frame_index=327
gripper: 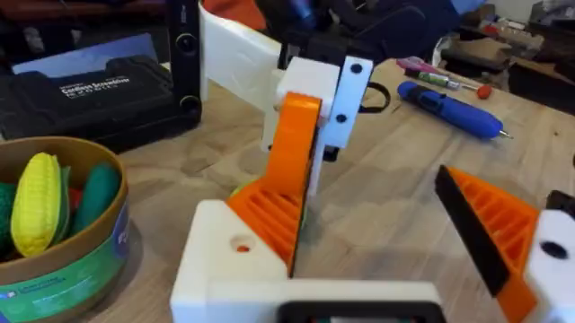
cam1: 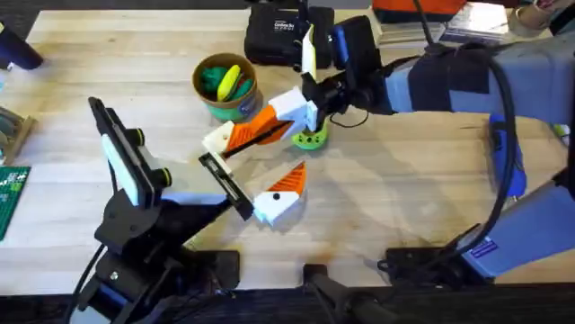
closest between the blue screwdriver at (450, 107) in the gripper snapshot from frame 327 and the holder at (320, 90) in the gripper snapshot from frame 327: the holder
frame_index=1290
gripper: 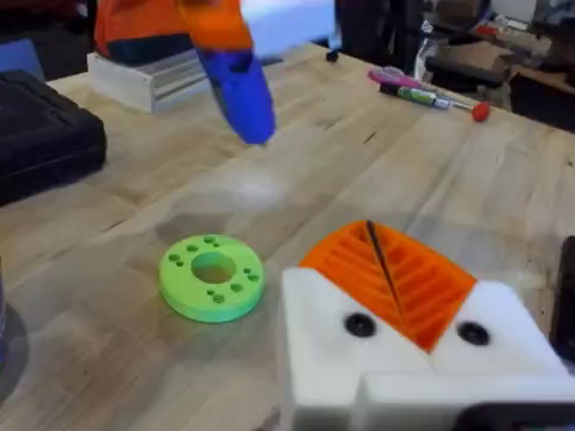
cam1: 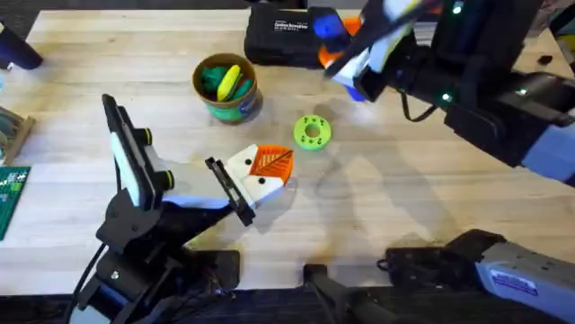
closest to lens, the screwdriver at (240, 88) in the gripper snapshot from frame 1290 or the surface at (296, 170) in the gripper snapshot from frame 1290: the screwdriver at (240, 88) in the gripper snapshot from frame 1290
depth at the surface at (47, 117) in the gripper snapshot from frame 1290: 0.422 meters
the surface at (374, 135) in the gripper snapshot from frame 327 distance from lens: 0.557 meters
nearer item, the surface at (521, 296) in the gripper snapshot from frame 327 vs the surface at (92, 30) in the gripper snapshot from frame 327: the surface at (521, 296) in the gripper snapshot from frame 327
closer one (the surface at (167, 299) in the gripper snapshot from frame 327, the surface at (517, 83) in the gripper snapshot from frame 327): the surface at (167, 299) in the gripper snapshot from frame 327
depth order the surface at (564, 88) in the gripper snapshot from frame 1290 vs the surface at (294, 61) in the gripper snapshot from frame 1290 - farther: the surface at (564, 88) in the gripper snapshot from frame 1290
